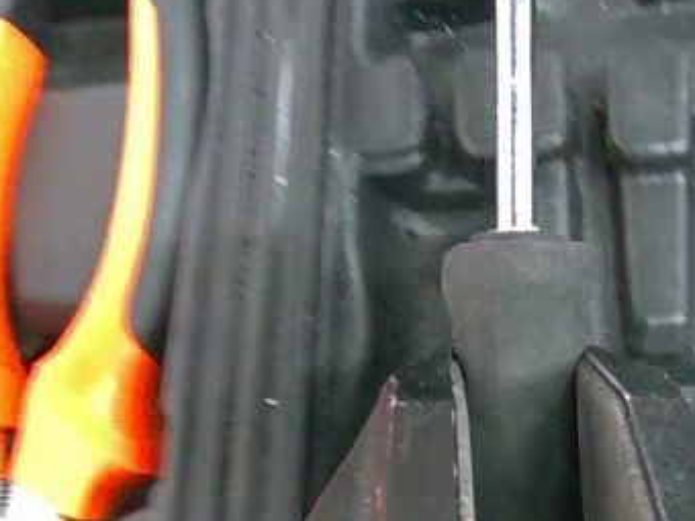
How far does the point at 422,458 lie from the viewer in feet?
0.237

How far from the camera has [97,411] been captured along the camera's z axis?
11.7cm

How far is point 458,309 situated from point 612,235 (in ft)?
0.110

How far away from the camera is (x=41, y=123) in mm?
151

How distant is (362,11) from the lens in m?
0.139

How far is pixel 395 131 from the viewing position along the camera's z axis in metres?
0.128

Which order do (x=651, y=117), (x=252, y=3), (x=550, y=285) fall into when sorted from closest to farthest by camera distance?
(x=550, y=285) → (x=651, y=117) → (x=252, y=3)

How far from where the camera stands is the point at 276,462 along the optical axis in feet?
0.349

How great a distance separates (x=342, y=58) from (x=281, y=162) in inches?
0.89

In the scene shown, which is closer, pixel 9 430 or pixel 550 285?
pixel 550 285

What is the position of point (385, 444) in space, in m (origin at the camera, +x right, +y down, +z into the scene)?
(0.004, 0.018, 0.076)

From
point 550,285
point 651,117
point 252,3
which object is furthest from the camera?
point 252,3

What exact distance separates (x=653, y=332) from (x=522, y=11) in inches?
2.01

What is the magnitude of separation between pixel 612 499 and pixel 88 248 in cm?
9.6

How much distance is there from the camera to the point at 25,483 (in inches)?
4.63

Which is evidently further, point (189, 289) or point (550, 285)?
point (189, 289)

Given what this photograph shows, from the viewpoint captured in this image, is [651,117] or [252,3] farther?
[252,3]

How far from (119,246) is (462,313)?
58mm

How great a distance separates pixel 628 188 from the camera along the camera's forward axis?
116 mm

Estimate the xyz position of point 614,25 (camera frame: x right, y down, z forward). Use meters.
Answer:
(0.047, -0.042, 0.142)

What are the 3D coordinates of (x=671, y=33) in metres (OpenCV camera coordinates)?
(0.057, -0.040, 0.138)

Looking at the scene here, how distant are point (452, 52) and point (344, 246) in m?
0.045

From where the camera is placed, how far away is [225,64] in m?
0.135
